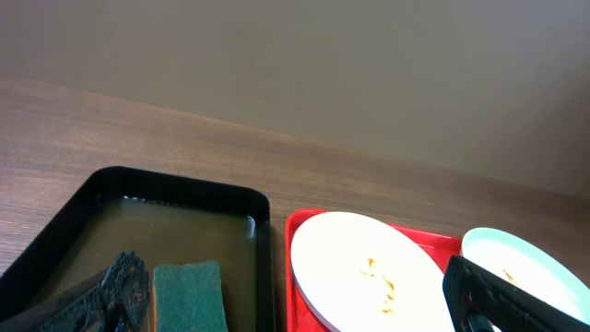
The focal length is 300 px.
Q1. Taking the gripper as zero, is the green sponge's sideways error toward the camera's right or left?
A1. left

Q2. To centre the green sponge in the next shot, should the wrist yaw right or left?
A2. left

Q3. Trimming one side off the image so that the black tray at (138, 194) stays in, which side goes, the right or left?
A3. right

